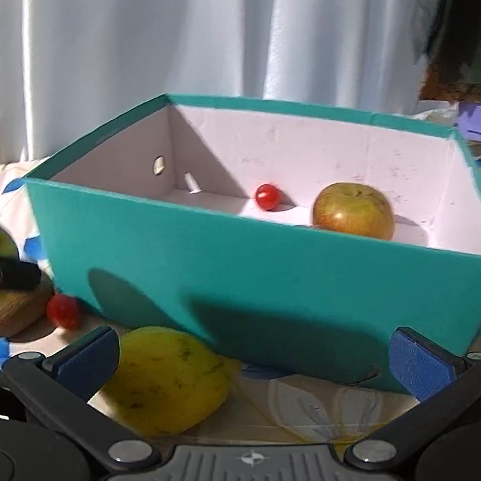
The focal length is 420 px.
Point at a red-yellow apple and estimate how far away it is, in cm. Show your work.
Position in the image: (359, 209)
Edges: (314, 201), (393, 215)
Span in pixels = sqrt((393 - 314)^2 + (215 - 201)^2) = 80 px
True span ≈ 6.6 cm
Distance from the camera = focal length * true span / span in pixels = 420 * 6.6 / 80 = 34.6 cm
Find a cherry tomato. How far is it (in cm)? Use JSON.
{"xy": [63, 309], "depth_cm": 27.1}
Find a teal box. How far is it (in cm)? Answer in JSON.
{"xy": [156, 232], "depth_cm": 22.0}
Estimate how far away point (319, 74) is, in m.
0.579
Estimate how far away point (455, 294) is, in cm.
18.5
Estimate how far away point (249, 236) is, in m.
0.202
